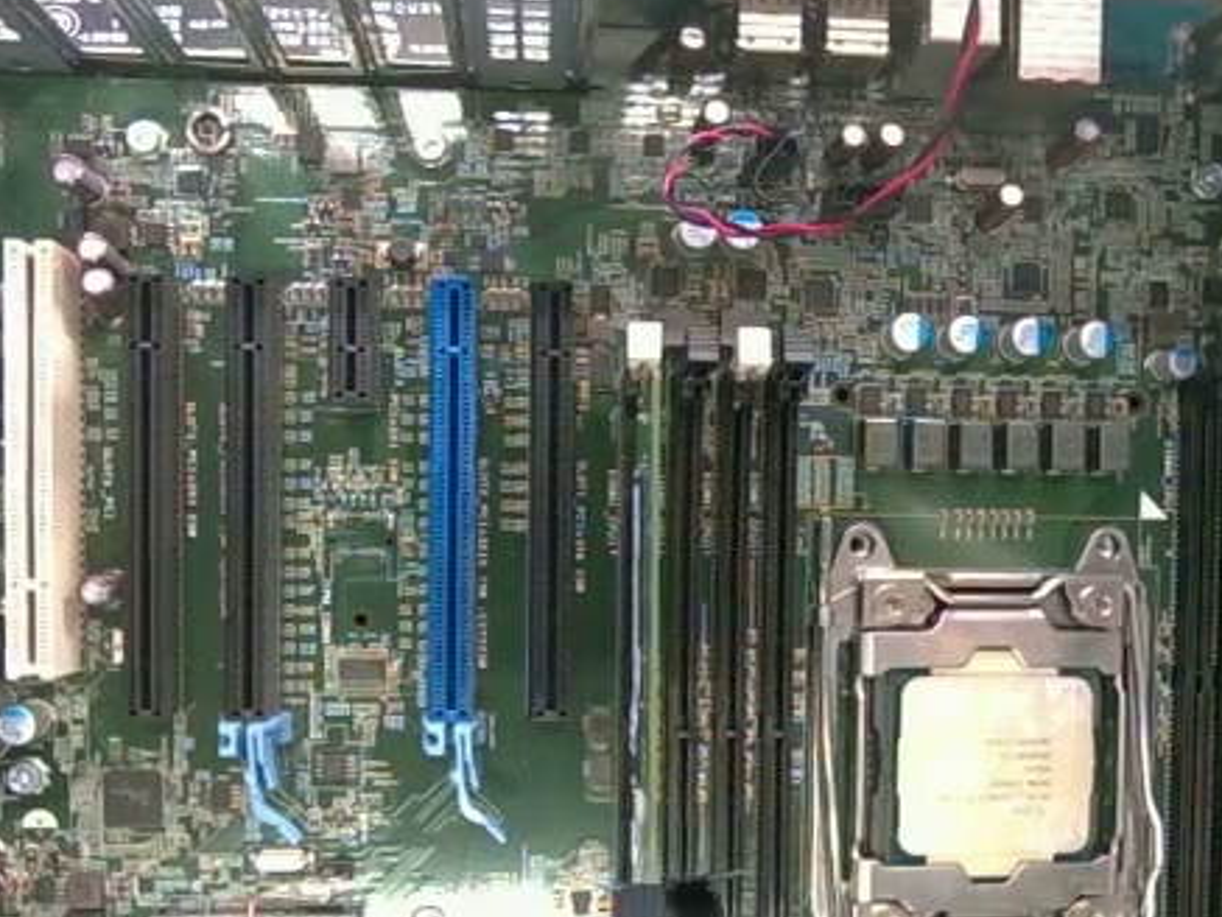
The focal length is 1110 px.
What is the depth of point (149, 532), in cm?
22.6
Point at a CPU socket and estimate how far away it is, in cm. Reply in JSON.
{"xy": [985, 759], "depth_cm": 23.6}
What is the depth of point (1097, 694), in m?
0.243
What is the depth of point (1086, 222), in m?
0.242
